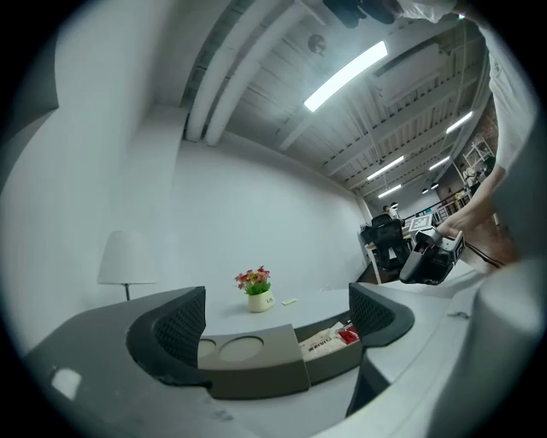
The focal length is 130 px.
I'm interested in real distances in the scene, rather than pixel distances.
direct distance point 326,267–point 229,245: 1.50 m
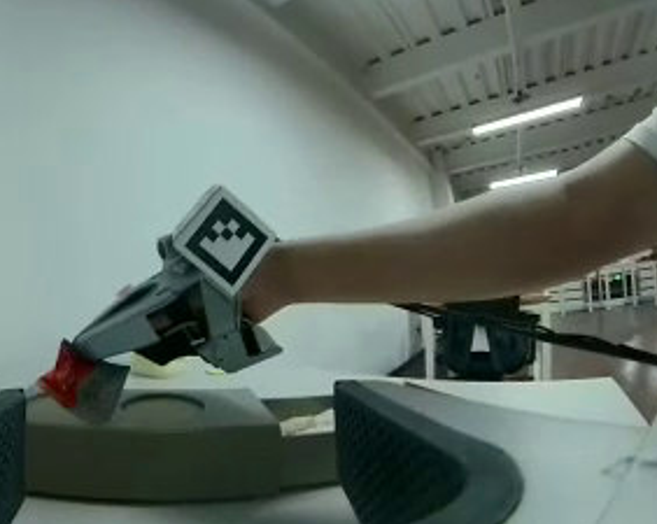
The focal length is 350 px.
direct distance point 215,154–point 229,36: 0.75 m
